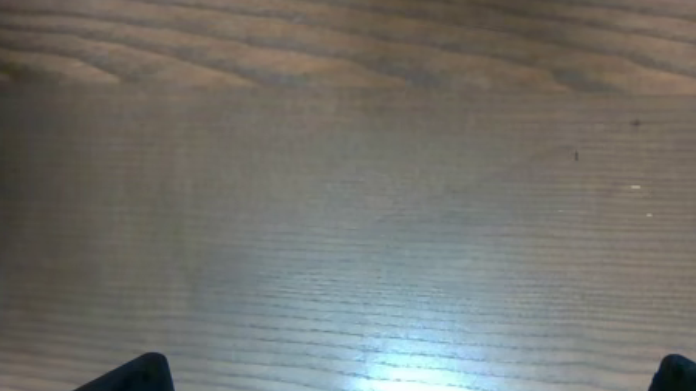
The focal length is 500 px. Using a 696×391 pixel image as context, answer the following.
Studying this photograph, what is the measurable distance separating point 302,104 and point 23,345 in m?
0.210

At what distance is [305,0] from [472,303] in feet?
0.628

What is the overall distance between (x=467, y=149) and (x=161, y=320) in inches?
7.79

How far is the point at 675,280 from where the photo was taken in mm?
264

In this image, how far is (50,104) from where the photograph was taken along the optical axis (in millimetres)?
298

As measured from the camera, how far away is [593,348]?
0.888ft

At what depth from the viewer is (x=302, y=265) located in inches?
11.28

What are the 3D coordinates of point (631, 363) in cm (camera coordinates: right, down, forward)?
(16.3, 9.7, 26.9)

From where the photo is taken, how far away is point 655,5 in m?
0.259

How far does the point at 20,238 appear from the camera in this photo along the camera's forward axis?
30.3 centimetres

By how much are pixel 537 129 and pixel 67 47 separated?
0.262m

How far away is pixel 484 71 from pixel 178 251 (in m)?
0.198

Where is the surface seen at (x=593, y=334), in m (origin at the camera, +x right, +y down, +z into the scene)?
(0.140, 0.080, 0.270)

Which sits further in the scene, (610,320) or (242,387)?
(242,387)

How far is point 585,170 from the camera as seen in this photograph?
0.877 ft

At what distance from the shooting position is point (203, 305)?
0.294 metres

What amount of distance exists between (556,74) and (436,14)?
0.074 m

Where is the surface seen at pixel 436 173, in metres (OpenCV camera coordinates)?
(0.050, -0.012, 0.276)

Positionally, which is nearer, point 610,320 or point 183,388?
point 610,320

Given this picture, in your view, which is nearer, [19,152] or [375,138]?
[375,138]

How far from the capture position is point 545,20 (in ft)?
0.874
